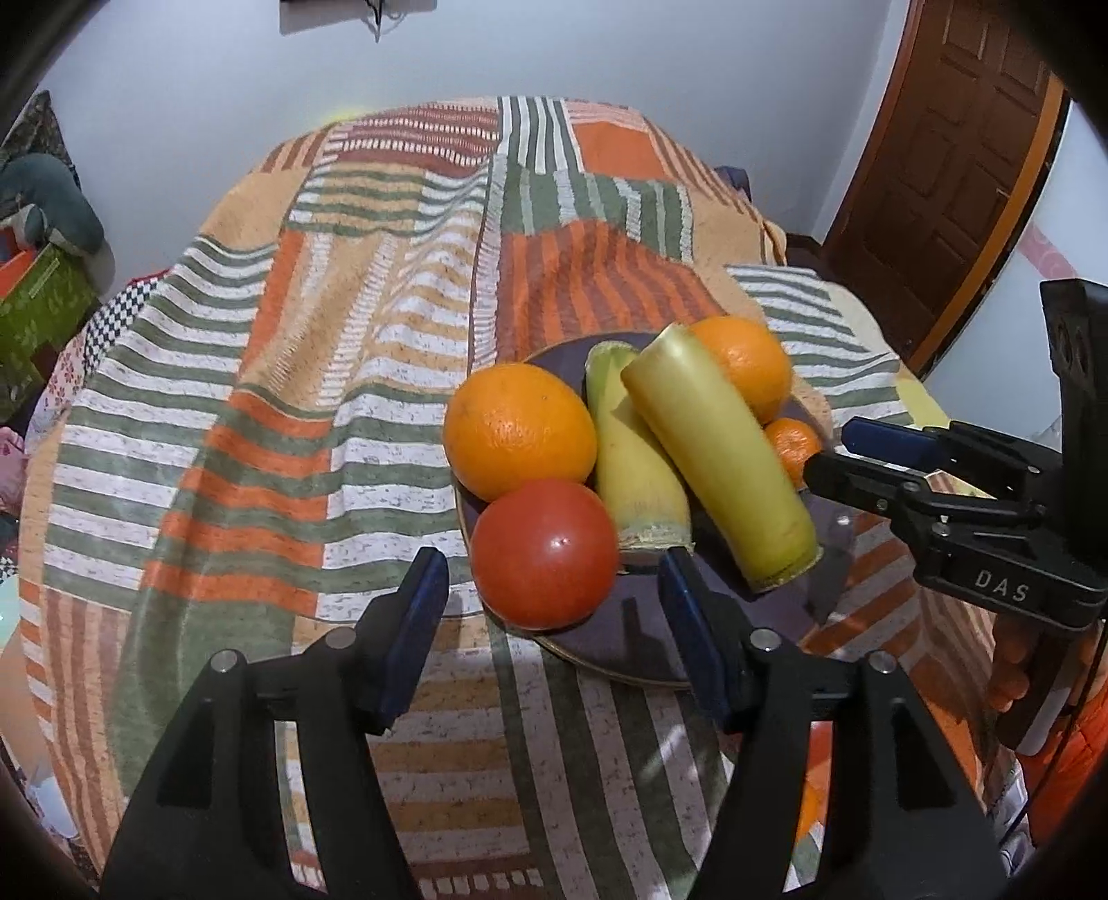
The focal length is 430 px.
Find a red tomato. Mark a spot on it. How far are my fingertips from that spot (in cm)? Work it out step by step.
Where the fingertips would meet: at (555, 557), depth ~ 13.1 cm
Red tomato: at (544, 545), depth ~ 12.2 cm
Forward = object depth - fingertip depth = 12.2 - 13.1 = -0.9 cm
Right of the fingertips ~ -0.3 cm
Down from the fingertips ~ -0.6 cm
Straight-line distance = sqrt(forward**2 + right**2 + down**2) = sqrt((-0.9)**2 + (-0.3)**2 + (-0.6)**2) = 1.1 cm
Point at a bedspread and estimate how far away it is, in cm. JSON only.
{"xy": [244, 476], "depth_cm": 16.9}
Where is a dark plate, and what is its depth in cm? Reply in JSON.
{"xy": [624, 642], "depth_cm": 14.7}
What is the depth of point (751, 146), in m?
1.245
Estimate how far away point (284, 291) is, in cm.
25.6
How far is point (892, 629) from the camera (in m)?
0.152
